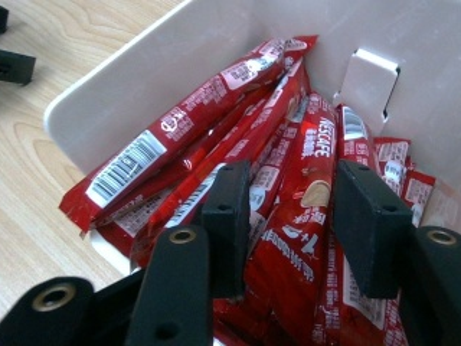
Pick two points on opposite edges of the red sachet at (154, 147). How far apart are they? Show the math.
True size ≈ 12.6 cm
Endpoints: (68, 216), (284, 45)
Size in pixels = √((284 - 68)² + (216 - 45)²) = 275 px
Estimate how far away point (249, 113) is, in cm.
15.0
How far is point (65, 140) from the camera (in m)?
0.11
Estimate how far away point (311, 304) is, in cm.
8.9
